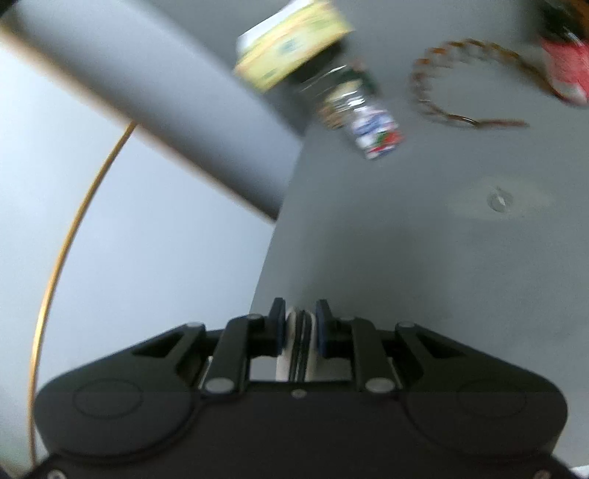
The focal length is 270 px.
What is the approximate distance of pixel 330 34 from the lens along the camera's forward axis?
24.0cm

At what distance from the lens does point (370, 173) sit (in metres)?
0.295

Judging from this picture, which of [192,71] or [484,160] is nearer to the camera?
[484,160]

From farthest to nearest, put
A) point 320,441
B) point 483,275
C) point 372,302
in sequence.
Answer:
1. point 372,302
2. point 483,275
3. point 320,441

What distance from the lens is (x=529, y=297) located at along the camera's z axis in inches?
5.60

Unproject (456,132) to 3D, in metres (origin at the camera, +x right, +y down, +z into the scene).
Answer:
(0.163, -0.119, 0.236)

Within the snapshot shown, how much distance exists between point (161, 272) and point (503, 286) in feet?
1.382

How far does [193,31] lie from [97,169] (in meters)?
0.286

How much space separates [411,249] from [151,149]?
1.299 ft

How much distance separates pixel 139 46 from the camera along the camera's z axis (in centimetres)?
32.1

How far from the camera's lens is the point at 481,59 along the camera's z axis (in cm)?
23.3

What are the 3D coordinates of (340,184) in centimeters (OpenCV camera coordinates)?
(4.8, -7.5, 32.1)

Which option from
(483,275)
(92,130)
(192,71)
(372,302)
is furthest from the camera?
(192,71)

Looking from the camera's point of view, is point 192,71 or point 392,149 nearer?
point 392,149

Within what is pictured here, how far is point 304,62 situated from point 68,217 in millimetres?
367

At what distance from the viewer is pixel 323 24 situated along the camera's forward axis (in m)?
0.232

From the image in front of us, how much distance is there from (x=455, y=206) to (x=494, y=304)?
0.094 meters

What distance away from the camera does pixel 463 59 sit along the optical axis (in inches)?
9.91

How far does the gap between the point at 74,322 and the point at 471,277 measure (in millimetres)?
452

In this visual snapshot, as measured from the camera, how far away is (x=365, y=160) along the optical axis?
0.309 meters

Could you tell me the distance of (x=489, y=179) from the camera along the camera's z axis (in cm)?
19.5

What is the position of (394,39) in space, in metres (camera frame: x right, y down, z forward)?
(0.132, -0.290, 0.287)
